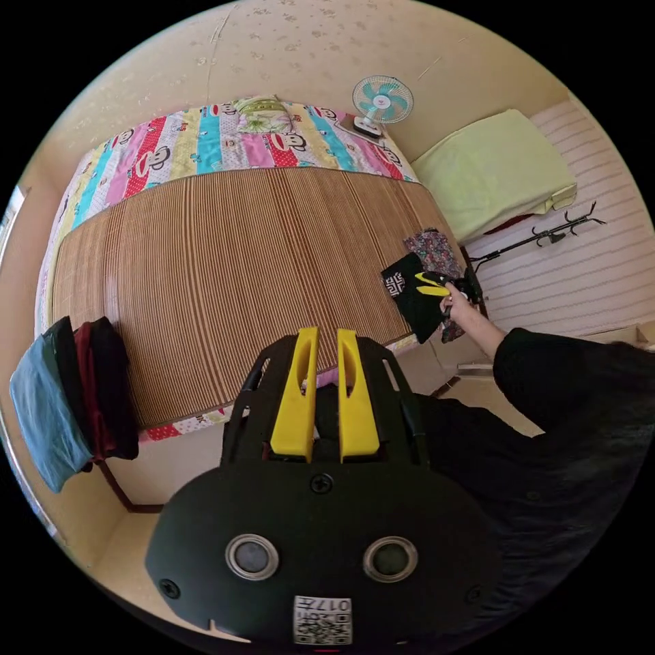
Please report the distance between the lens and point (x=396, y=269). Approx. 67.3 centimeters
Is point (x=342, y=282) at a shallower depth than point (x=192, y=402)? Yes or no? No
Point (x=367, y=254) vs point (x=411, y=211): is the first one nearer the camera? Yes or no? Yes
